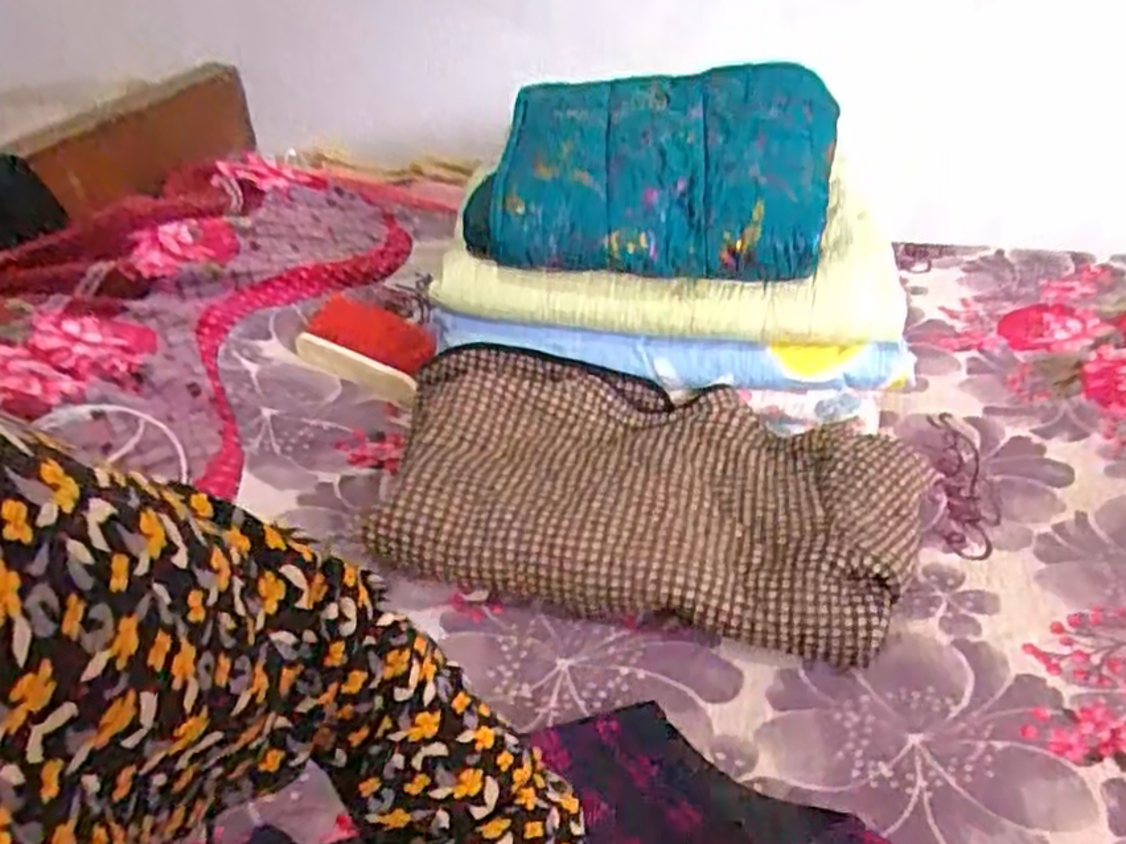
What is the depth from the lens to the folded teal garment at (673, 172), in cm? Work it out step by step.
Opposite edges: (464, 207), (828, 219)
Actual span across the view ≈ 36.1 cm
Apparent span = sqrt((828 - 464)^2 + (219 - 207)^2) = 364 px
Focal length ≈ 860 px
Distance = focal length * actual span / apparent span = 860 * 36.1 / 364 = 85.3 cm
